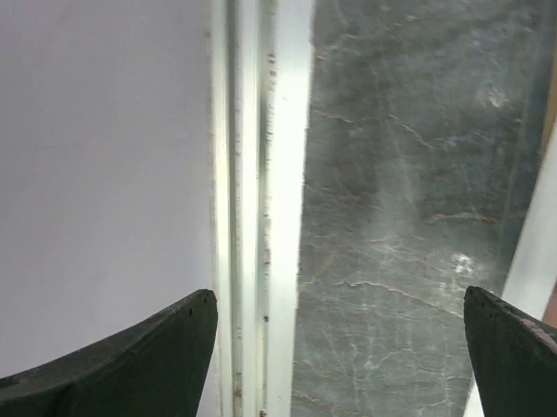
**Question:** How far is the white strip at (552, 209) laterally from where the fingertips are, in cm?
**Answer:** Around 7.5 centimetres right.

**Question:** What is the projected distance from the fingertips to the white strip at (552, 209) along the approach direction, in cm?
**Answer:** Close to 2.5 centimetres.

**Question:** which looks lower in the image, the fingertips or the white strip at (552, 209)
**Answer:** The fingertips are lower in the image.

